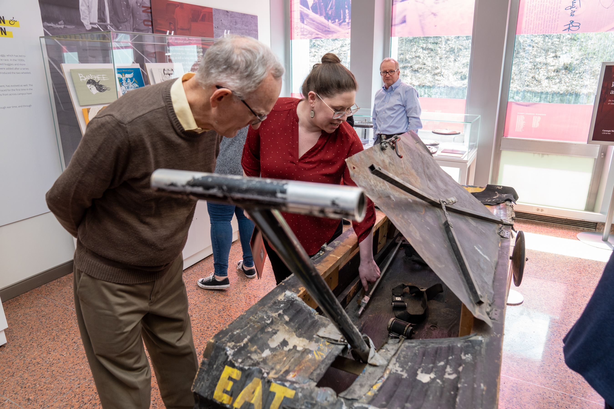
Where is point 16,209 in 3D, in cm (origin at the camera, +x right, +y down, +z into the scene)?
(-212, 4, 298)

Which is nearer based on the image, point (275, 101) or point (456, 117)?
point (275, 101)

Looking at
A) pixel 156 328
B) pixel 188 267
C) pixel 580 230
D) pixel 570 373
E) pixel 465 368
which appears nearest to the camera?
pixel 465 368

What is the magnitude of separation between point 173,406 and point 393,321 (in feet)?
3.16

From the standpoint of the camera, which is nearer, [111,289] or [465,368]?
[465,368]

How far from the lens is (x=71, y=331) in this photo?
2.65 metres

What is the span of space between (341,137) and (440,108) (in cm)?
396

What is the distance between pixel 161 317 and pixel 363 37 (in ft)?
15.5

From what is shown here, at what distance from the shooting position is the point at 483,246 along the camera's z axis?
5.45 ft

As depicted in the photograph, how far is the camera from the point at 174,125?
1.20 metres

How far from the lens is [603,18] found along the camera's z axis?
13.7ft

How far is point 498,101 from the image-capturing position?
4.73 meters

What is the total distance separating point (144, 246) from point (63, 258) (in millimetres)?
2608

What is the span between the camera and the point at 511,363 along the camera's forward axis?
2.36 m

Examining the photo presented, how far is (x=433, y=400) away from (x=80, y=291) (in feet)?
3.57

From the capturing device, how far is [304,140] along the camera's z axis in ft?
5.73

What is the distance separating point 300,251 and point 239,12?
4.90m

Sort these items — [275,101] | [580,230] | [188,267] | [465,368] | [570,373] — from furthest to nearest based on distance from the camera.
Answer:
[580,230] > [188,267] > [570,373] > [275,101] > [465,368]

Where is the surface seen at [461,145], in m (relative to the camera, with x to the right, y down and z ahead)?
(1.74, -0.67, 4.61)

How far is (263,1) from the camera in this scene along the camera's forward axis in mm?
5367

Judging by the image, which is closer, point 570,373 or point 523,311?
point 570,373

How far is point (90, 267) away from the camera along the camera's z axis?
128 centimetres

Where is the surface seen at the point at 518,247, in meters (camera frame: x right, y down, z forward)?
(0.98, 0.20, 1.89)
